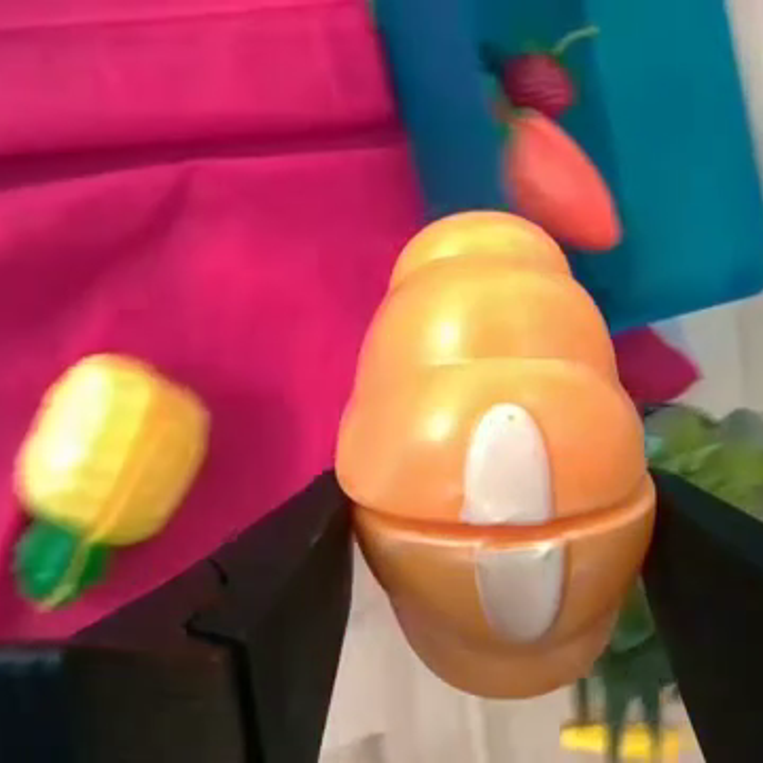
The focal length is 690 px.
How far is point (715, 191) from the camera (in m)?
0.294
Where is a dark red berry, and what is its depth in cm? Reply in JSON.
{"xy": [537, 83], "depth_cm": 27.7}
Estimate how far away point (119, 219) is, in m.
0.230
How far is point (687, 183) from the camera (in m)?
0.306
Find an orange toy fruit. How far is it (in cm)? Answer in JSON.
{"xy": [490, 437], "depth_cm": 8.2}
